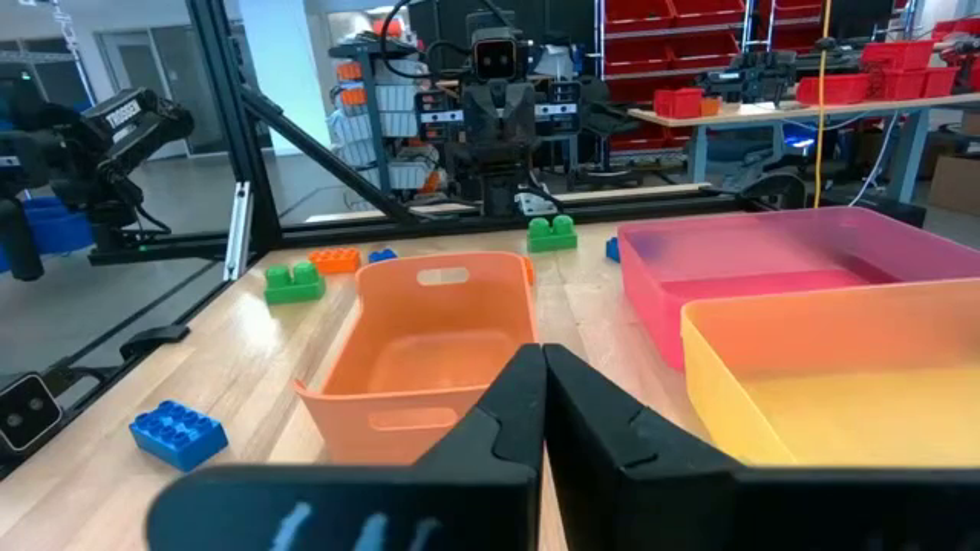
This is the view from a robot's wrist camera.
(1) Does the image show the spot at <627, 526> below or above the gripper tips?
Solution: Below.
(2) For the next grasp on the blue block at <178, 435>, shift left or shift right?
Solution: Left.
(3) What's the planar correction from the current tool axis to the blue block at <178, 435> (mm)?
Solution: Left by 226 mm / down by 163 mm.
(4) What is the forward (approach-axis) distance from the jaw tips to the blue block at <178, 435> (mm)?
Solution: 181 mm.
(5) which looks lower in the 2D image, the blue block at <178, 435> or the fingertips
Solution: The blue block at <178, 435>.
